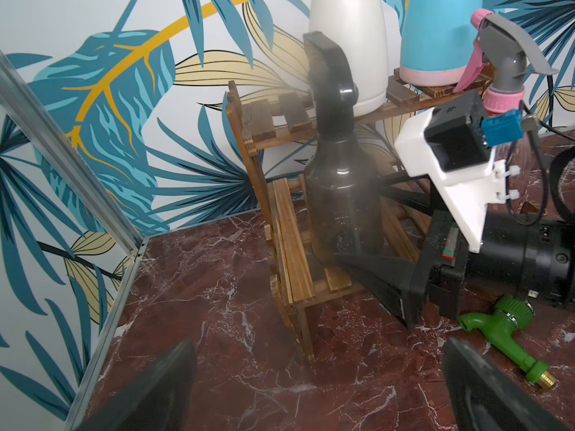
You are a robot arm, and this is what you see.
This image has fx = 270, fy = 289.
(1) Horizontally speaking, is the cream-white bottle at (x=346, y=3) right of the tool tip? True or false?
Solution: true
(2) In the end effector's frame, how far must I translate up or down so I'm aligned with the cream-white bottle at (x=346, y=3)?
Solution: The TCP, moving up or down in the tool frame to center on the cream-white bottle at (x=346, y=3), needs to go 12.7 cm up.
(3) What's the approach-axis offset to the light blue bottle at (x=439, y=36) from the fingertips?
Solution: Counting only the direction the gripper points, the light blue bottle at (x=439, y=36) is ahead of the jaw tips by 25.8 cm.
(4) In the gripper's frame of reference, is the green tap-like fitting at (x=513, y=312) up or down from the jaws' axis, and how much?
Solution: The up/down offset of the green tap-like fitting at (x=513, y=312) from the tool axis, in gripper coordinates, is 19.1 cm down.
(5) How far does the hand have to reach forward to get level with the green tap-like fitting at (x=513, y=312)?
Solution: Depth-wise, along the approach, the green tap-like fitting at (x=513, y=312) lies in front of the fingers by 18.7 cm.
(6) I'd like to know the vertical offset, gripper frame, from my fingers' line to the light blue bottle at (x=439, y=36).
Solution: Relative to where the jaws point in the wrist view, the light blue bottle at (x=439, y=36) is 10.6 cm up.
